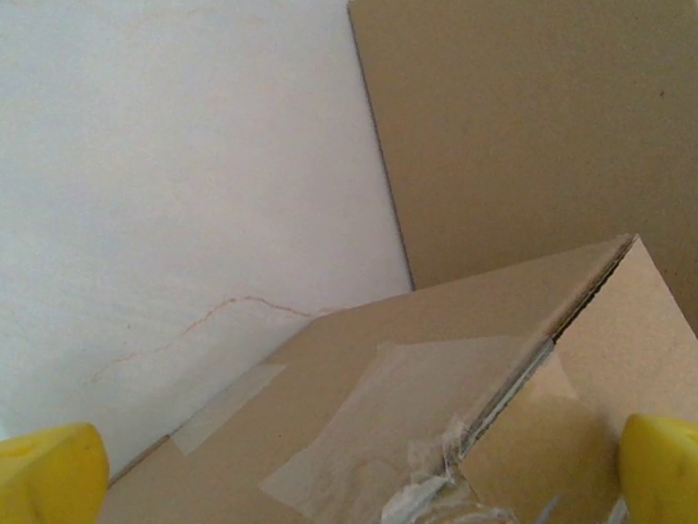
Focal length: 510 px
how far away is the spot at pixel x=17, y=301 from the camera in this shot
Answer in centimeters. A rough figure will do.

I'd say 19 cm.

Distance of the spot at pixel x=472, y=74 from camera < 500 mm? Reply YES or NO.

YES

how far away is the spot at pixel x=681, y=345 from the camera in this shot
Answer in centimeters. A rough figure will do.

That's 11 cm.

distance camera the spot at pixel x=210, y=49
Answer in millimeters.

I'd estimate 245 mm.

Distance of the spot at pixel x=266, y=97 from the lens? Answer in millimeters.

About 254 mm from the camera.

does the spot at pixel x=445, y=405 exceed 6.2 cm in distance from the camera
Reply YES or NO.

YES

